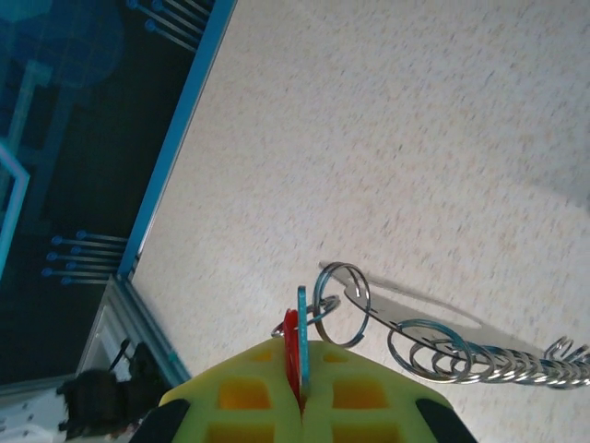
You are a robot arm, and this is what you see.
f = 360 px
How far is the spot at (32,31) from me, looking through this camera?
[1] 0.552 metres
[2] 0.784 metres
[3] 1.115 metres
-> 1
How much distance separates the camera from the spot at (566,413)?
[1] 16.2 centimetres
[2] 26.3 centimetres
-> 2
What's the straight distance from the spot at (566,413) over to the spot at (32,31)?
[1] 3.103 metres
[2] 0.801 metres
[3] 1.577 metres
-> 2
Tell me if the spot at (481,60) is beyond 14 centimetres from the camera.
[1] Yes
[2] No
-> 1
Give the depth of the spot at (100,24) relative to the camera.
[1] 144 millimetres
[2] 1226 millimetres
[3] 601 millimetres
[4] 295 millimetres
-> 3
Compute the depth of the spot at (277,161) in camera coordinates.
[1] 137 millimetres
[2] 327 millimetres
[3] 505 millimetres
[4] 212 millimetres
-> 3
